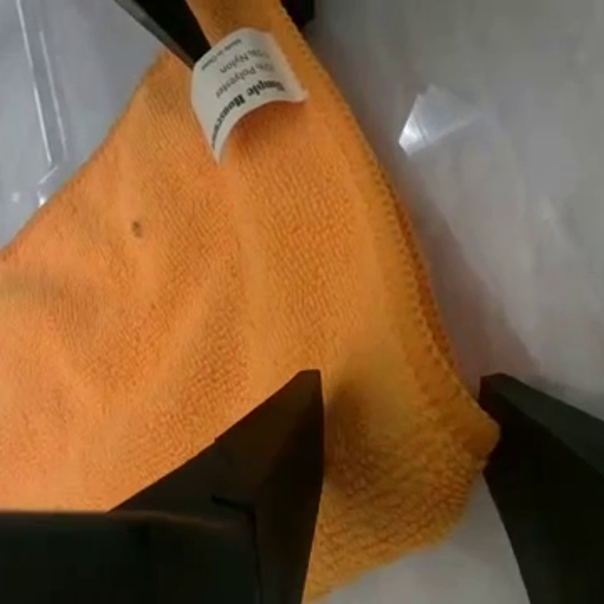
- would 0.04 m of forward travel leave the gripper short of the orange cloth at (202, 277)
(yes/no)
- No
- Whether the orange cloth is to the gripper's right. (yes/no)
- No
- Tool tip moves 0.053 m along its heading. Still short of the small white tag afterwards? (yes/no)
- No
